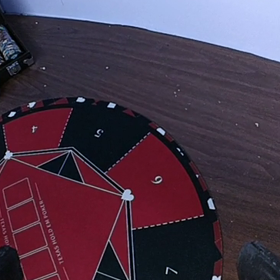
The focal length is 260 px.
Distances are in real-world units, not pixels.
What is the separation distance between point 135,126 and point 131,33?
9.61 inches

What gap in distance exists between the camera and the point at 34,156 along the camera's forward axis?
1.238 ft

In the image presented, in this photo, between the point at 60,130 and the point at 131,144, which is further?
the point at 60,130

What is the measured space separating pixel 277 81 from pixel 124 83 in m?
0.27

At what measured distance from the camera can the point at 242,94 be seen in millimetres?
397

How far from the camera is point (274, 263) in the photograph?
0.247 feet

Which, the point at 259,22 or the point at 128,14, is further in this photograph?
the point at 128,14

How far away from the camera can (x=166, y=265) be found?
0.910ft

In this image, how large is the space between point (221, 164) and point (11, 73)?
432 mm

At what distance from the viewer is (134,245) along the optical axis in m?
0.29

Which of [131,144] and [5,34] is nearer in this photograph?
[131,144]

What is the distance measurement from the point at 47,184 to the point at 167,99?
0.22 meters

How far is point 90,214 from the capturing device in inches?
12.63

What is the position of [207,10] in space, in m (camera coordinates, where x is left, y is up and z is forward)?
(-0.127, 0.236, 0.430)

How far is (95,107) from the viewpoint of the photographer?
41.5 cm

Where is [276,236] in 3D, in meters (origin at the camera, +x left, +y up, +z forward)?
(-0.167, -0.119, 0.277)

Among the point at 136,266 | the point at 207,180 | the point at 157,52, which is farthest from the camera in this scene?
the point at 157,52

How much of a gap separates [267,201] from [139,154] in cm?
18.3

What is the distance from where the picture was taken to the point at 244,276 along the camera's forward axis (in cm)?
9.4

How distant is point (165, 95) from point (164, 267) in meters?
0.26

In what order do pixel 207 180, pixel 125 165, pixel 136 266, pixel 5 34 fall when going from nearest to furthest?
pixel 136 266, pixel 207 180, pixel 125 165, pixel 5 34

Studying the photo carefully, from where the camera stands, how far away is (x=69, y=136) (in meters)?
0.39

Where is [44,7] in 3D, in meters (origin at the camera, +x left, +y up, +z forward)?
(0.255, 0.357, 0.611)
